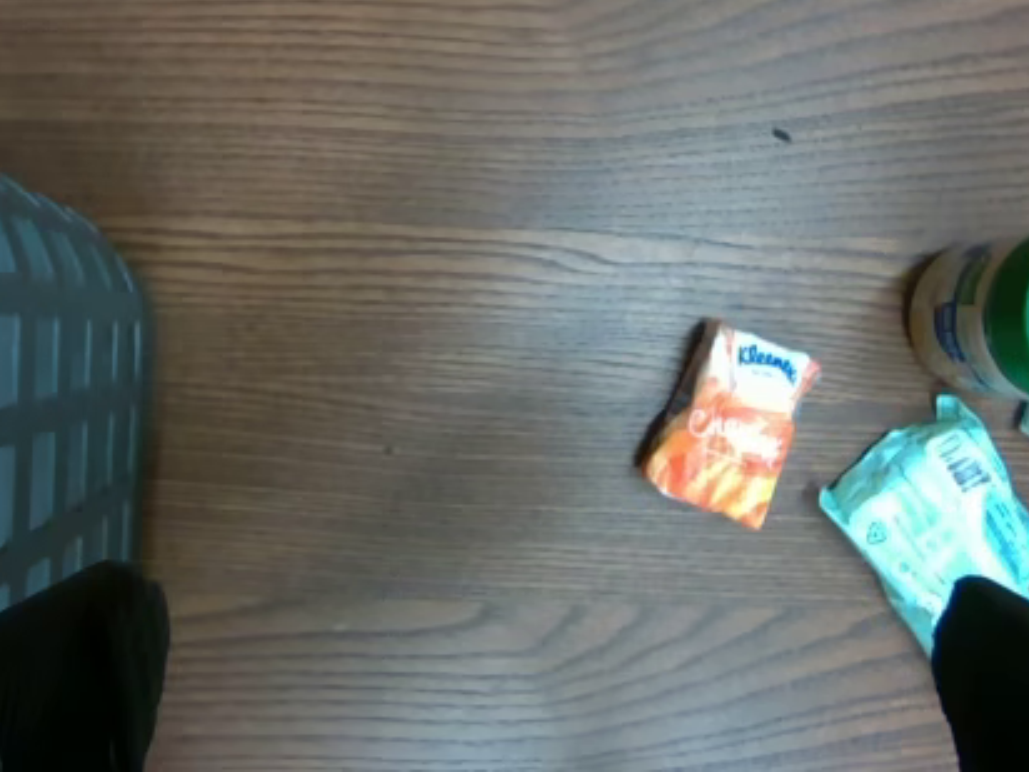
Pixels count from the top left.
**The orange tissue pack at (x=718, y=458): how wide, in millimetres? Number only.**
49

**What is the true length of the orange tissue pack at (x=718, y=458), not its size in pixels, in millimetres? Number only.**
72

